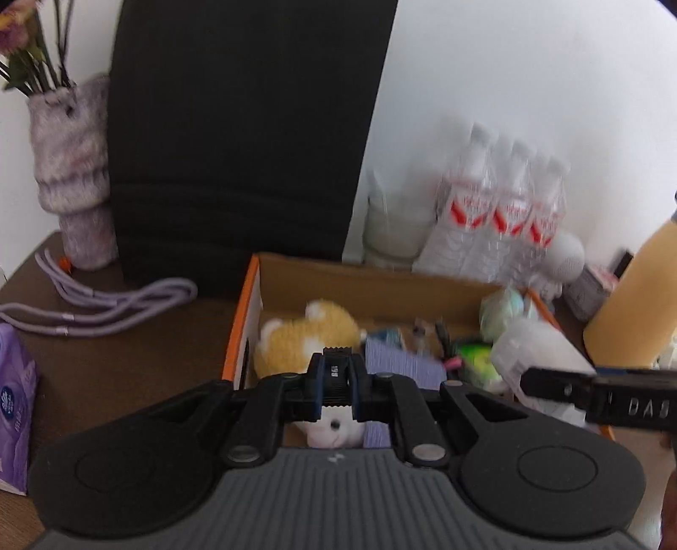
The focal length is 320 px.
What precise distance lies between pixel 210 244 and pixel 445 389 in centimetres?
27.0

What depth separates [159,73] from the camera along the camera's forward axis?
0.192 metres

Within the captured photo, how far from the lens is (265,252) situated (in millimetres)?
303

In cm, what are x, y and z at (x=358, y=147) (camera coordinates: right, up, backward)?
(1.7, 10.9, -23.7)

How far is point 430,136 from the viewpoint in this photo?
33.7cm

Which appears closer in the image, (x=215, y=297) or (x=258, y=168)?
(x=258, y=168)

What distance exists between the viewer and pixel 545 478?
0.141 feet

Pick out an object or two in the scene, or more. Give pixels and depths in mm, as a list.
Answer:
- yellow-and-white plush toy (307, 334): 245 mm

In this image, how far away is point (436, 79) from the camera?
29.1cm

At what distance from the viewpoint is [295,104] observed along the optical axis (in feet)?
0.714

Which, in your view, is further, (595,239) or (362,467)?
(595,239)

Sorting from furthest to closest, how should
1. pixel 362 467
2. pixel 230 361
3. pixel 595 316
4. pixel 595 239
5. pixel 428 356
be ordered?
pixel 595 239, pixel 595 316, pixel 428 356, pixel 230 361, pixel 362 467

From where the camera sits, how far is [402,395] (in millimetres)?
86

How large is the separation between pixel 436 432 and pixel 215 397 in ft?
0.198

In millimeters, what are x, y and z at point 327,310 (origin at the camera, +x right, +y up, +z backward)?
(-9, -23, -275)

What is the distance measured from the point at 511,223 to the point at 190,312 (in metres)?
0.389

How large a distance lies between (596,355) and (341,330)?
1.333ft

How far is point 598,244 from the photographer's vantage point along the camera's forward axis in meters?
0.434
